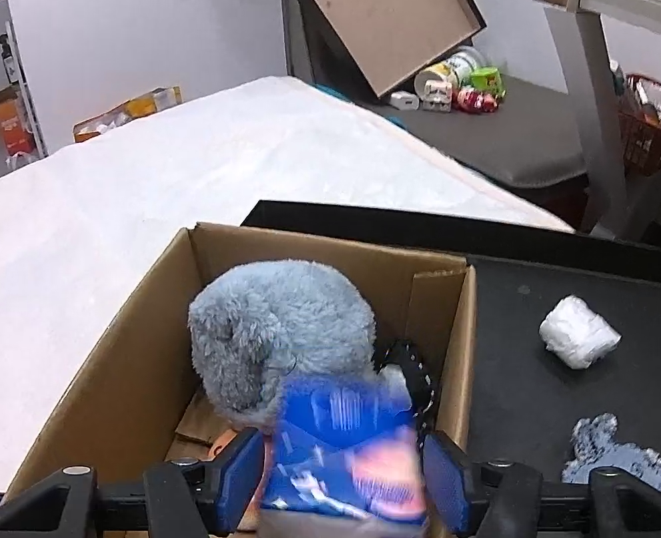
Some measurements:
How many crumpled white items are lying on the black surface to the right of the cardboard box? Just one
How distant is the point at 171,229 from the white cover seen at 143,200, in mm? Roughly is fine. I'd say 80 millimeters.
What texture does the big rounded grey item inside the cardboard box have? It has a soft, fluffy, fur-like texture.
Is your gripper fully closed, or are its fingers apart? Its fingers are apart, with a blue package between them.
